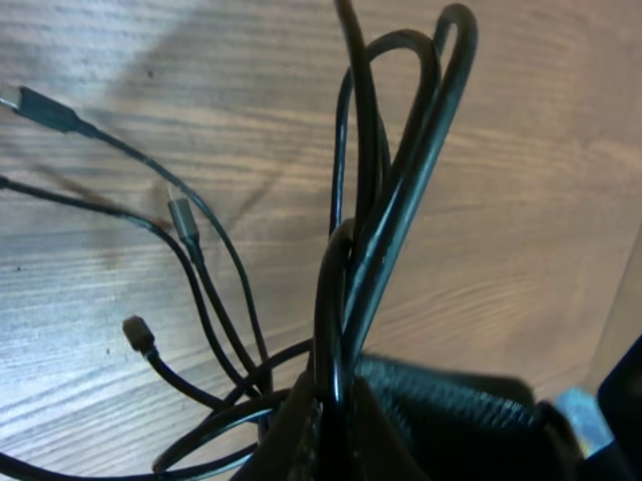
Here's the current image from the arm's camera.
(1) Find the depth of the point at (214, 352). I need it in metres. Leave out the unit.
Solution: 0.315
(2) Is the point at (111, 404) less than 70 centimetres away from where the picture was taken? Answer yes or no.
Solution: Yes.
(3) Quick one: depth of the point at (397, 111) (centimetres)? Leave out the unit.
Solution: 33.5
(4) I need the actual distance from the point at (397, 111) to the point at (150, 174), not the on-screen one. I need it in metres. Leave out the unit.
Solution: 0.188
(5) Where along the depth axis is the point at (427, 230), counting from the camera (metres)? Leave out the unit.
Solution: 0.401
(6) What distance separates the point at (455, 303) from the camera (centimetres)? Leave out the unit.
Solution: 46.5
